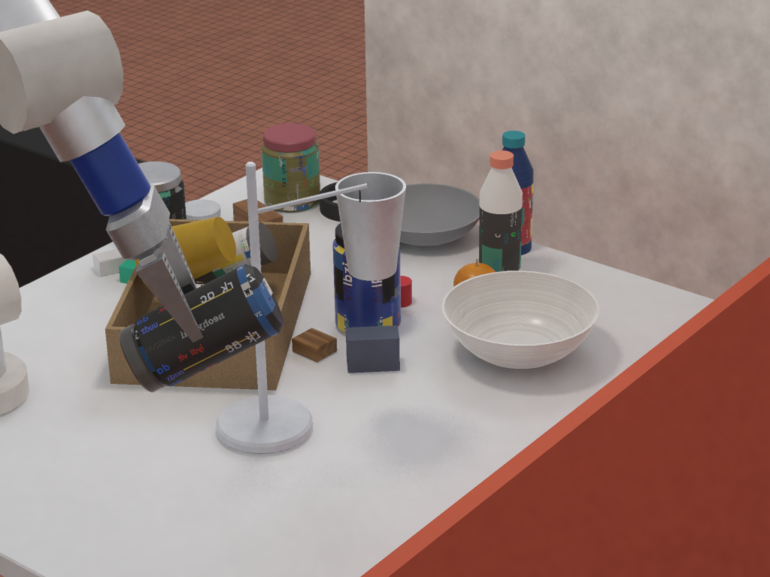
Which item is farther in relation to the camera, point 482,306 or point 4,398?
point 482,306

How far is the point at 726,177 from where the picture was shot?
2485 mm

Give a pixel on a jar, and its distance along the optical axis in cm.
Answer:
(290,165), 249.2 cm

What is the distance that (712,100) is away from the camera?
2451 millimetres

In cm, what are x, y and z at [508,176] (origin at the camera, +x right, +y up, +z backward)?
(15.8, 14.4, -226.9)

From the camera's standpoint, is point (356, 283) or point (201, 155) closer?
point (356, 283)

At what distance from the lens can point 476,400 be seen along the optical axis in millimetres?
2072

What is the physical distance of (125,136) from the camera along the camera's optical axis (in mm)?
4791

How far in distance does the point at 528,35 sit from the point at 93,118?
1217mm

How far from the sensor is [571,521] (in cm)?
184.1

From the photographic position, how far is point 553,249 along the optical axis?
241.7cm

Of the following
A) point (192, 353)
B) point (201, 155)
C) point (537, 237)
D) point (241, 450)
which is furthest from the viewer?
point (201, 155)

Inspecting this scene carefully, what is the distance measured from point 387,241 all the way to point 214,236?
0.30 meters

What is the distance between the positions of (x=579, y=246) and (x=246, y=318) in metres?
1.21

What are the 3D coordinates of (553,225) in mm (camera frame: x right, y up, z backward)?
(258, 97, -2712)

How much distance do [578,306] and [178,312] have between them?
2.514 ft

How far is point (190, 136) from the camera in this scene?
4785 millimetres

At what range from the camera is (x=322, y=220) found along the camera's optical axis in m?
2.51
